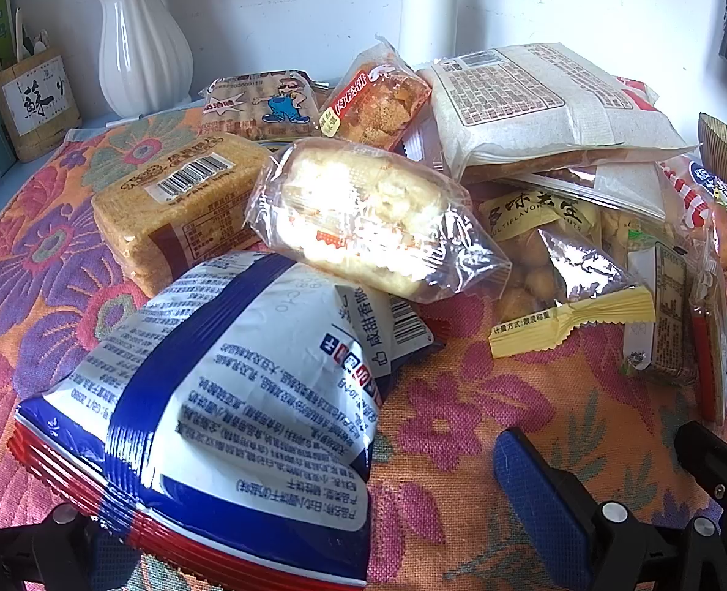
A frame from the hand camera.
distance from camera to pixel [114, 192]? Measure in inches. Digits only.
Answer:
5.3
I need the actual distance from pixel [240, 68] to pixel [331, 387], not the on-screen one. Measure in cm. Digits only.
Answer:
39.2
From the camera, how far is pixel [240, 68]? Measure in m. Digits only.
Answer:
0.337
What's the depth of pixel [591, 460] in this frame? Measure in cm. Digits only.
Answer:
10.1
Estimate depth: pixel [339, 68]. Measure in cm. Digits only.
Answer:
34.2
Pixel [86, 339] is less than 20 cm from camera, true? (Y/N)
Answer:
Y
